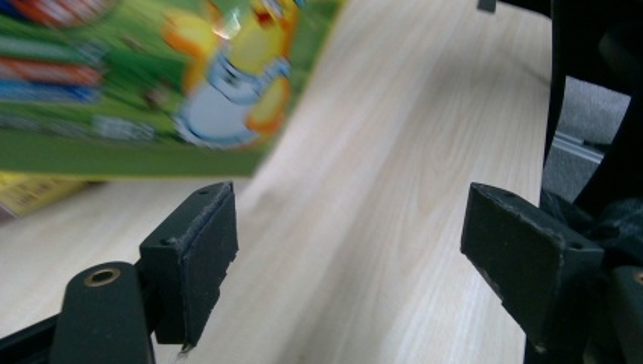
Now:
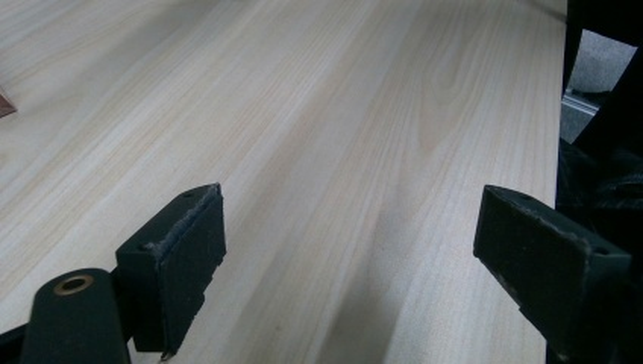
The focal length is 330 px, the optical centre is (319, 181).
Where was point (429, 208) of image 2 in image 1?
[425, 263]
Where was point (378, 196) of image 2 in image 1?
[383, 252]
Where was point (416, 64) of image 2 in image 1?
[417, 139]
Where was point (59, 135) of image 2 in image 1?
[137, 196]
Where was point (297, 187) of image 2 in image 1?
[318, 242]
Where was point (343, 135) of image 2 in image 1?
[356, 200]
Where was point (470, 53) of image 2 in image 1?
[464, 129]
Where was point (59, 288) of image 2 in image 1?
on the gripper
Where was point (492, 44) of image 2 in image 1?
[483, 121]
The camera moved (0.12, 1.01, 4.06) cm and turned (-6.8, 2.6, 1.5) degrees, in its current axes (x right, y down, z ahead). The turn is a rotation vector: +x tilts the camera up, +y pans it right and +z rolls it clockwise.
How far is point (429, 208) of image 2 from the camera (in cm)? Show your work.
Match in image 1: (425, 263)
Lens distortion: small
Without the rotation = (425, 263) rotated by (6.8, -2.6, -1.5) degrees = (408, 219)
Shift in x = 408 − 429 = -21 px
Pixels from centre = 408 − 319 = 89 px
Depth = (focal length × move right − pixels from centre × move ahead) / shift = (330 × 0.12 − 89 × 4.06) / (-21) = (39.6 − 361.34) / (-21) = -321.74 / (-21) = 15.3 cm
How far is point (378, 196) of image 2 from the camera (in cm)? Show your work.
Match in image 1: (383, 252)
Lens distortion: small
Without the rotation = (383, 252) rotated by (6.8, -2.6, -1.5) degrees = (368, 210)
Shift in y = 210 − 196 = 14 px
Pixels from centre = 210 − 181 = 29 px
Depth = (focal length × move down − pixels from centre × move ahead) / shift = (330 × 1.01 − 29 × 4.06) / 14 = (333.3 − 117.74) / 14 = 215.56 / 14 = 15.4 cm
